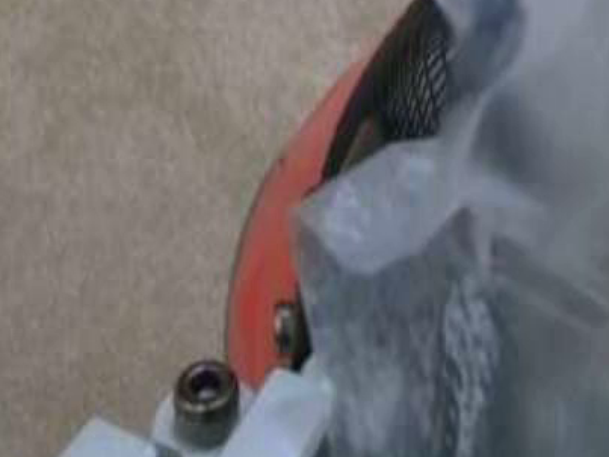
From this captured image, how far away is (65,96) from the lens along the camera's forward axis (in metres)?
0.570

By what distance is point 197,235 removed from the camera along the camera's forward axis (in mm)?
554

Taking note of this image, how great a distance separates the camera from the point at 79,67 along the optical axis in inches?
23.00

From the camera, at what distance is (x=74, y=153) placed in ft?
1.815

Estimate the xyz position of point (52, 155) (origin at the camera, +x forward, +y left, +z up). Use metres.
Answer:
(0.548, 0.185, 0.041)

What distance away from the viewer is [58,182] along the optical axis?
54.1 cm

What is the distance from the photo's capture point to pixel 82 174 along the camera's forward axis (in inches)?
21.59

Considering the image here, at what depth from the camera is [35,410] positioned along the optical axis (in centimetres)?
47.7

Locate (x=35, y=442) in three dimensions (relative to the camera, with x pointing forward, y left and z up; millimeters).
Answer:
(469, 166, -98)

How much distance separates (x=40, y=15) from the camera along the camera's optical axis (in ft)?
1.944

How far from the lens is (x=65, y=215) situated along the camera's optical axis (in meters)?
0.532

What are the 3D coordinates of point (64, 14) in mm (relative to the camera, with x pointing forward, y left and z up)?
(600, 194, 131)
